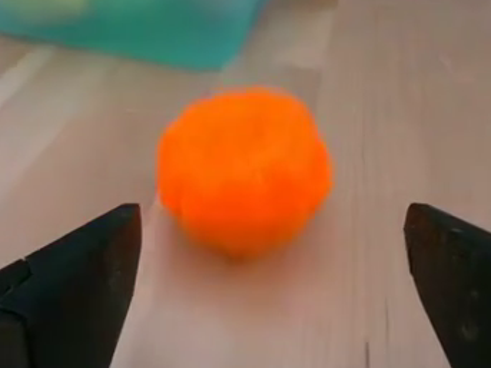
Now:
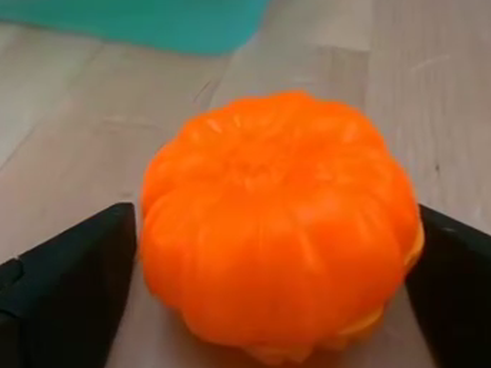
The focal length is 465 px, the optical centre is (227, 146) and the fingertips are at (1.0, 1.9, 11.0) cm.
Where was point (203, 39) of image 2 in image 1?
[198, 58]
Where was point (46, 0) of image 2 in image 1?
[79, 28]
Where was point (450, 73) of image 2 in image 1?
[381, 87]
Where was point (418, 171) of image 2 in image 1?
[349, 155]
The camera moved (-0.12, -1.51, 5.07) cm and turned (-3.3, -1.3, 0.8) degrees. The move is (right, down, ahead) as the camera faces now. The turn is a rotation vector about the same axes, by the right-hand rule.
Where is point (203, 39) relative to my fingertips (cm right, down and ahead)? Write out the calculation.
Match in image 1: (198, 58)
Lens distortion: small
Corrected for the turn = (198, 58) rotated by (3.3, 1.3, -0.8) degrees = (207, 30)
Disparity in y = 30 − 39 = -9 px, too small to triangulate
Depth by eye ≈ 15.6 cm
Right of the camera = (x − centre x) × depth ÷ focal length = (203 − 227) × 15.6 ÷ 465 = -0.8 cm
Down from the camera = (y − centre y) × depth ÷ focal length = (39 − 146) × 15.6 ÷ 465 = -3.6 cm
Offset = (right, down, depth) − fingertips = (-0.8, -3.6, 15.6) − (1.0, 1.9, 11.0) = (-1.8, -5.5, 4.6) cm
Between the fingers? no
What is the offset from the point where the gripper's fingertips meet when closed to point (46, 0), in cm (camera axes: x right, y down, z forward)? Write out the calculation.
Match in image 1: (79, 28)
Lens distortion: small
Corrected for the turn = (79, 28) rotated by (3.3, 1.3, -0.8) degrees = (86, 2)
Disparity in x = 86 − 46 = 40 px
Pixels from centre = 86 − 227 = -141 px
Depth = (focal length × move right − pixels from centre × move ahead) ÷ disparity = (465 × (-0.12) − (-141) × 5.07) ÷ 40 = (-55.8 − (-714.87)) ÷ 40 = 659.07 ÷ 40 = 16.5 cm
Right of the camera = (x − centre x) × depth ÷ focal length = (46 − 227) × 16.5 ÷ 465 = -6.4 cm
Down from the camera = (y − centre y) × depth ÷ focal length = (0 − 146) × 16.5 ÷ 465 = -5.2 cm
Offset = (right, down, depth) − fingertips = (-6.4, -5.2, 16.5) − (1.0, 1.9, 11.0) = (-7.4, -7.1, 5.5) cm
Between the fingers? no
